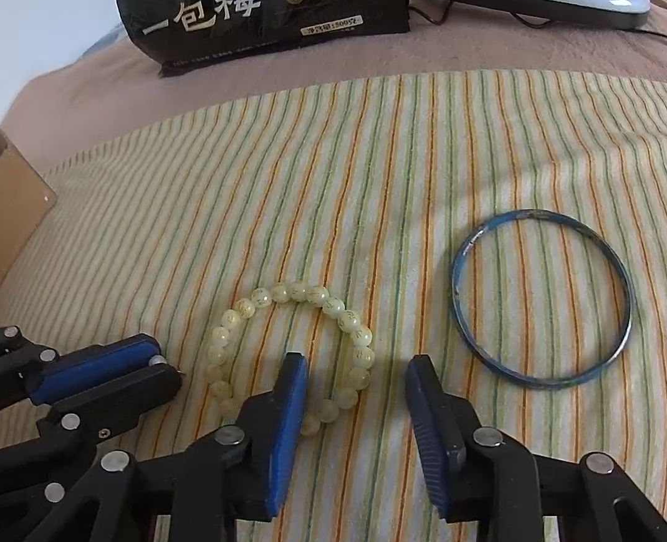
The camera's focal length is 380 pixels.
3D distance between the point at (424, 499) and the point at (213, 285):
11.6cm.
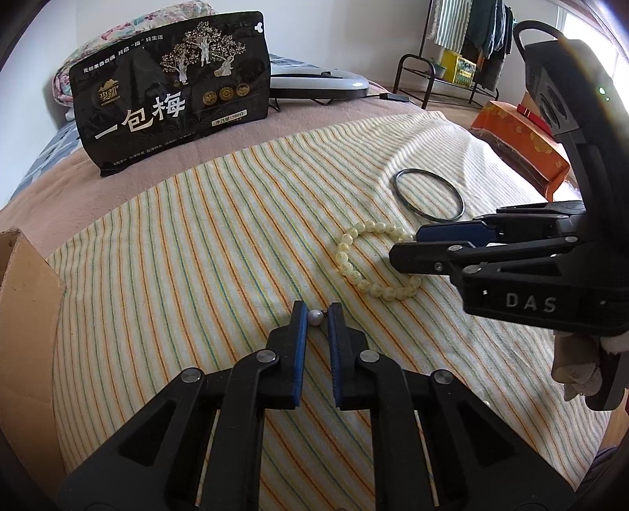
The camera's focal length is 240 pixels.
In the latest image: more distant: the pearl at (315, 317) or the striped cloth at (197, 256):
The striped cloth.
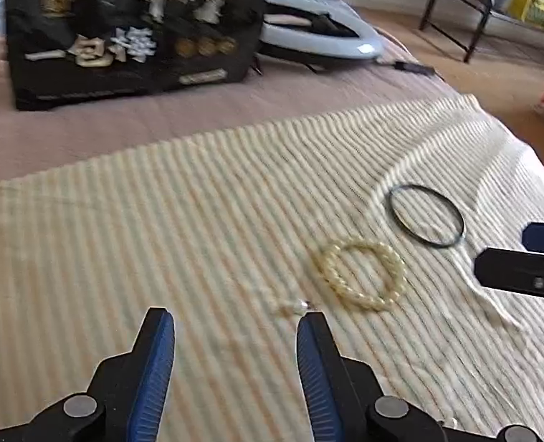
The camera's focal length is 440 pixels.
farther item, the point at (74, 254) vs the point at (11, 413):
The point at (74, 254).
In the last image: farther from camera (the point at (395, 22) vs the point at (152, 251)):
The point at (395, 22).
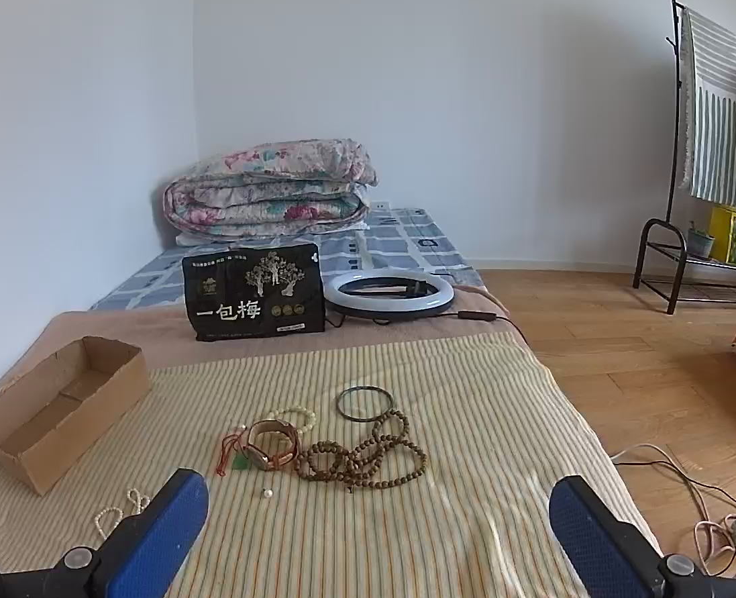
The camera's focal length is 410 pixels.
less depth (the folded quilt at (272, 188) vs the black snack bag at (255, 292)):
The black snack bag.
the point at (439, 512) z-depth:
33.8cm.
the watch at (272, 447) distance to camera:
43.2cm.
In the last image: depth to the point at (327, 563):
29.3cm.
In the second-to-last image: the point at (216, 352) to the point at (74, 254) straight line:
10.3cm.
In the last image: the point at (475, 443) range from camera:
42.8cm.
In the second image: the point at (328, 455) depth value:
7.9cm.
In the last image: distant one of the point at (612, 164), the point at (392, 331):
The point at (612, 164).
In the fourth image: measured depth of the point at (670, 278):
186.4cm.
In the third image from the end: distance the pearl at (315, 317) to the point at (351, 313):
2.1cm.
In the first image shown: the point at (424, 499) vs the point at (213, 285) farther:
The point at (213, 285).
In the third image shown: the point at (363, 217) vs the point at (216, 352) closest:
The point at (216, 352).
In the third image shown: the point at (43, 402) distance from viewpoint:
17.9cm.
